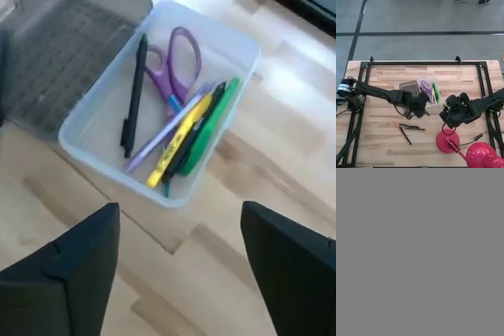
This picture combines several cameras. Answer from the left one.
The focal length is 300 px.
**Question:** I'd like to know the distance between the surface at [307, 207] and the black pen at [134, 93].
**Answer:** Around 21.4 cm, point to point.

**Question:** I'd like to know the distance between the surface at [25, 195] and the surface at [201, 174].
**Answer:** Around 17.3 cm, point to point.

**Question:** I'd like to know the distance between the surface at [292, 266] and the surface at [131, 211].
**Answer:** Around 22.6 cm, point to point.

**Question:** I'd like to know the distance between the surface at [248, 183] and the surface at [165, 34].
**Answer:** Around 20.5 cm, point to point.

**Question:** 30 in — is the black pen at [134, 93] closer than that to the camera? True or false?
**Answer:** true

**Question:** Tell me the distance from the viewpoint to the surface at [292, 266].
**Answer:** It's 7.6 cm away.

